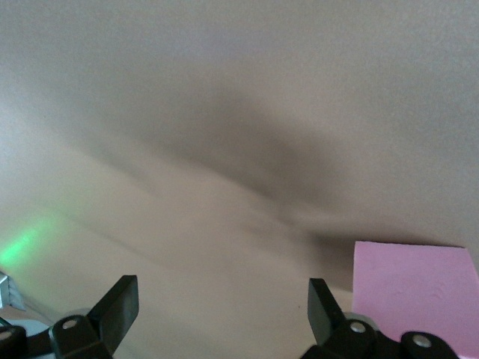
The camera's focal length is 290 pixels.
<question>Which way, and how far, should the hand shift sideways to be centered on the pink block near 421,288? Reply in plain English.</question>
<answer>Something like 10.1 cm right.</answer>
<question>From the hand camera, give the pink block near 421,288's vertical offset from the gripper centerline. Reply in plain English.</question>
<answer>Just 1.1 cm up.</answer>
